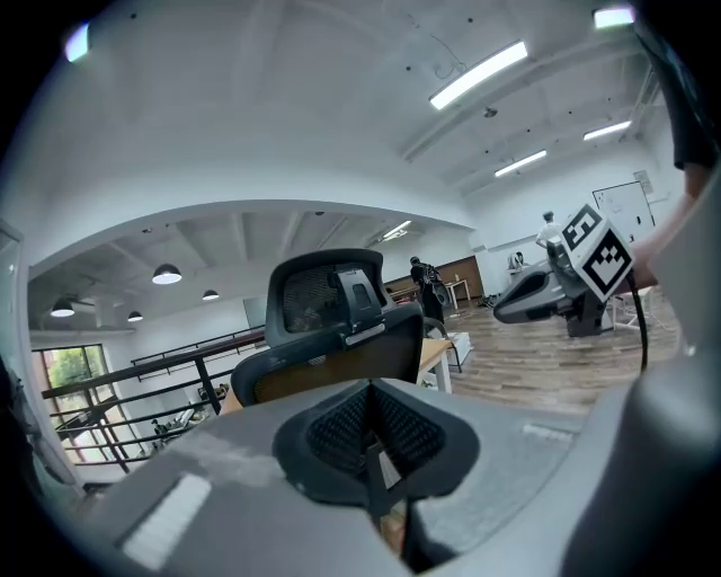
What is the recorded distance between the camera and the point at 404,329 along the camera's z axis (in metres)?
0.477

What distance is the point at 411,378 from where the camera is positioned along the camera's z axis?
1.808ft

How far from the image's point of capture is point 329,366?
344mm

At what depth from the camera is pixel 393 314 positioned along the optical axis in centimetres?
43.2

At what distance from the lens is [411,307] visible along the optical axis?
1.567 ft

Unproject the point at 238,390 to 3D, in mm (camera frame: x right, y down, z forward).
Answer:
(-226, 182, 240)

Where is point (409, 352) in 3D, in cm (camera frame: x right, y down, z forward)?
(14.8, 19.9, 51.5)

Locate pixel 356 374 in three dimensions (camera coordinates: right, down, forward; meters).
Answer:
(-0.017, 0.212, 0.399)

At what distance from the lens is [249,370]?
0.249m

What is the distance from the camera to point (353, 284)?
33.2 centimetres

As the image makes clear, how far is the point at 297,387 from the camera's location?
1.011 feet

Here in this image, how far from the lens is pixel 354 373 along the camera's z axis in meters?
0.393
